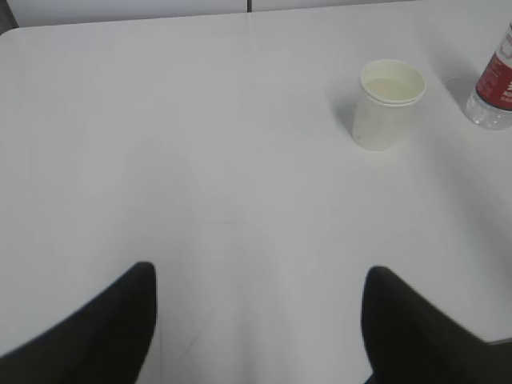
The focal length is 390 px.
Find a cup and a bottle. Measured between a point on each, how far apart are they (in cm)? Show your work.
Cup: at (394, 86), depth ≈ 40.6 cm
Bottle: at (490, 103), depth ≈ 44.7 cm
Offset across the image ≈ 12.2 cm
Depth offset = 44.7 - 40.6 = 4.1 cm
Total distance = sqrt(offset across the image^2 + depth offset^2) = sqrt(12.2^2 + 4.1^2) = 12.9 cm
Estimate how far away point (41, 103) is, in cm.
49.7
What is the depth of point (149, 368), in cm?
30.9
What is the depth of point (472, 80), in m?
0.532
